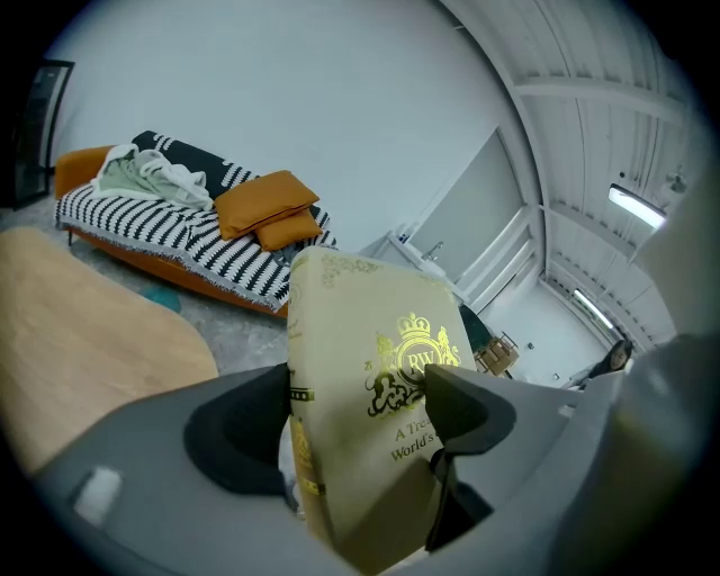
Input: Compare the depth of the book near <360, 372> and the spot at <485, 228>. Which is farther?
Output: the spot at <485, 228>
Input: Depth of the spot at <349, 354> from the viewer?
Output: 9.6 centimetres
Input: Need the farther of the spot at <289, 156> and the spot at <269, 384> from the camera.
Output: the spot at <289, 156>
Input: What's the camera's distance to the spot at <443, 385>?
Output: 7.8 centimetres
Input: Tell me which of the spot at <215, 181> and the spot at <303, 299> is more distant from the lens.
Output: the spot at <215, 181>
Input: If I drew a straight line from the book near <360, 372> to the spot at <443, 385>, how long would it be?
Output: 4.8 centimetres
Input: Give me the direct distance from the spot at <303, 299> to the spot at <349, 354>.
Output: 4.3 centimetres
